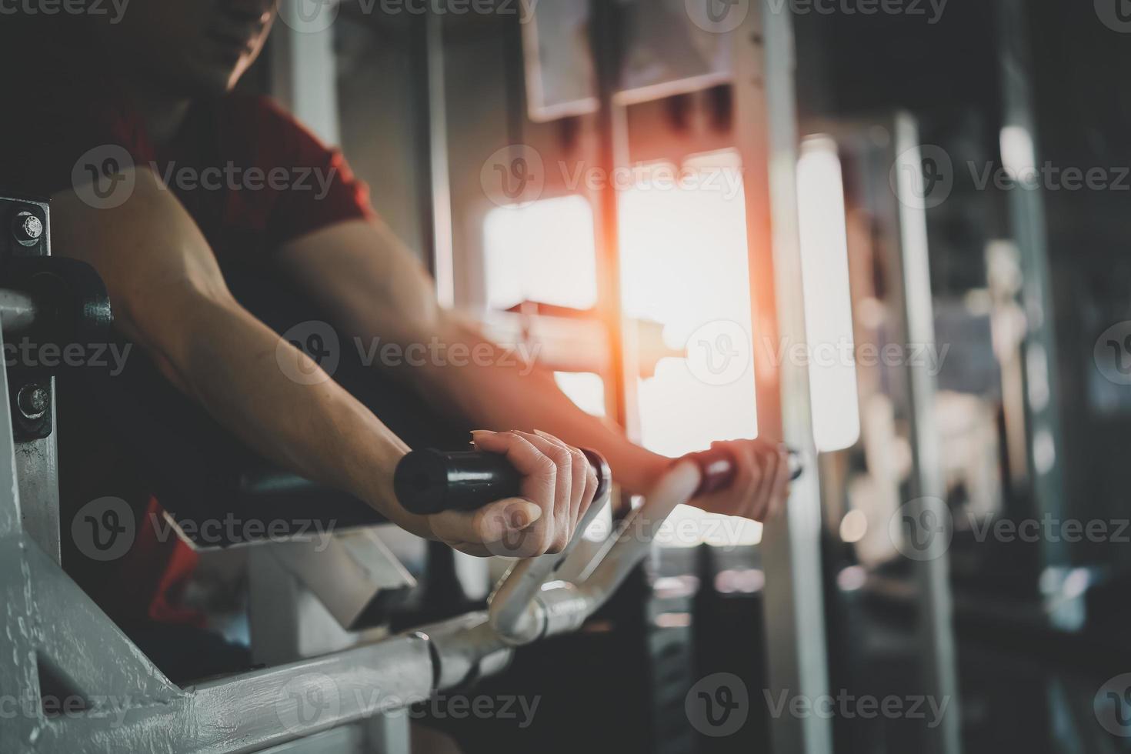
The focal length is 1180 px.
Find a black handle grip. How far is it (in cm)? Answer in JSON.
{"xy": [465, 481], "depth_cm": 68.0}
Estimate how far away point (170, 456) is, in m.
0.836
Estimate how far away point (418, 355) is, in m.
1.154
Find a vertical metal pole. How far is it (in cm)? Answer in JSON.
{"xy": [435, 159], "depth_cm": 165.4}
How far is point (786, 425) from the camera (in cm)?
132.2
